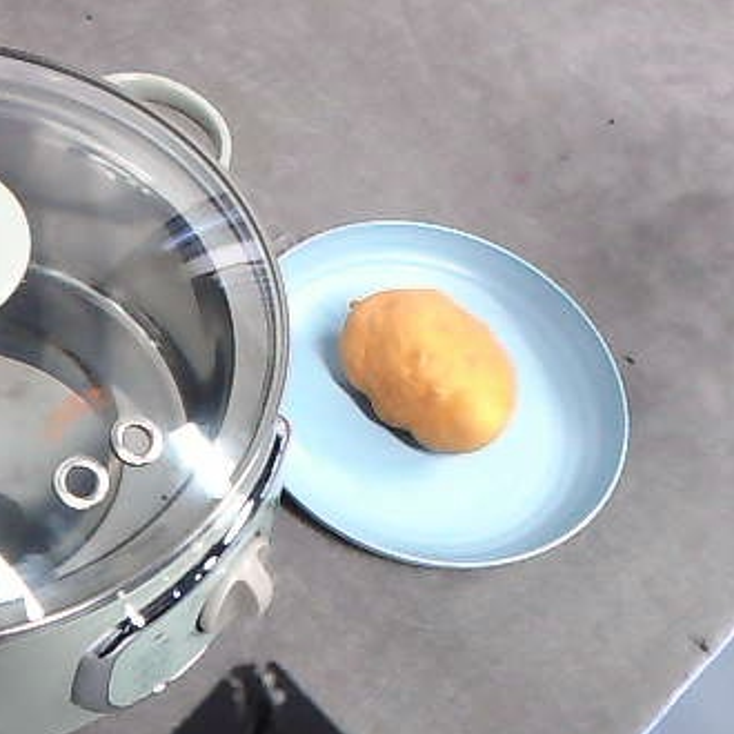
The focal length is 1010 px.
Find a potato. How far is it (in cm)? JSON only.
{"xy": [430, 368], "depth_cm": 45.9}
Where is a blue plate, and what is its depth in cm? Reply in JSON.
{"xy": [499, 503], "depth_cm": 48.9}
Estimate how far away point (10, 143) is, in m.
0.39
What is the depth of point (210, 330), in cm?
37.9
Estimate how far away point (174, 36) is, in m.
0.61
